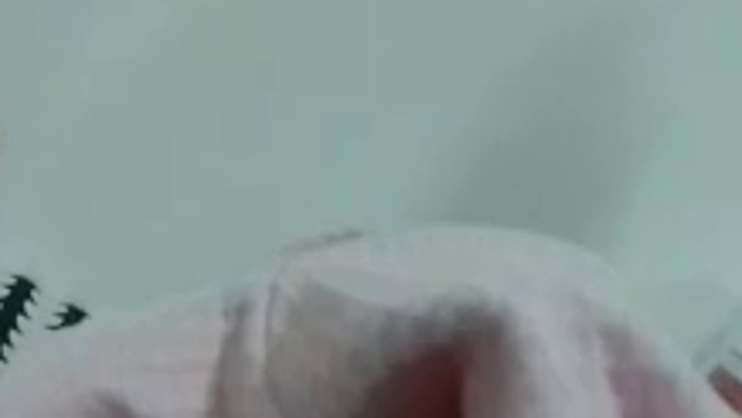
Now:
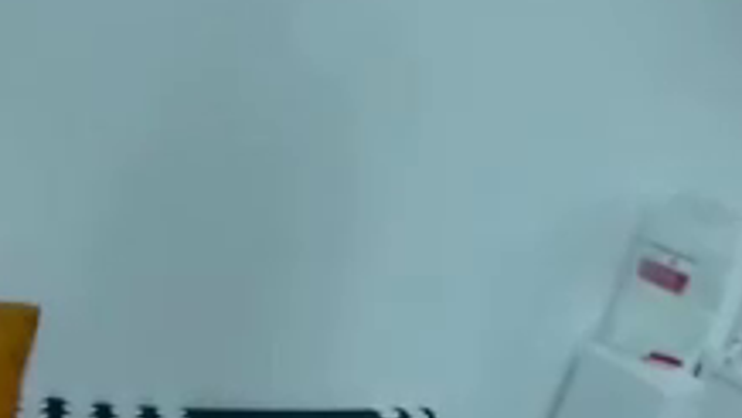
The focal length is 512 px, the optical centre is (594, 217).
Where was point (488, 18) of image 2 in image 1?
[651, 22]
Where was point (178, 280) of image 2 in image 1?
[169, 177]
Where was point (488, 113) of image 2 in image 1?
[613, 133]
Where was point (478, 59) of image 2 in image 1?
[624, 64]
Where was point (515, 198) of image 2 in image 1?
[607, 246]
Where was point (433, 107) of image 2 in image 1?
[555, 98]
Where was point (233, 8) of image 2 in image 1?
out of view
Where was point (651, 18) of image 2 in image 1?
out of view
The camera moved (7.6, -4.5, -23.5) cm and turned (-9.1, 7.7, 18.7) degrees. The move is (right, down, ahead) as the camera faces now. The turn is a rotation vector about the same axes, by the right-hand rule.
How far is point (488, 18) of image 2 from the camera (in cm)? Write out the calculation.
In image 1: (651, 22)
Lens distortion: too large to triangulate
Depth ~ 101.6 cm
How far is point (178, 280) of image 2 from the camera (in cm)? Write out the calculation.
In image 1: (169, 177)
Lens distortion: too large to triangulate
Depth ~ 68.5 cm
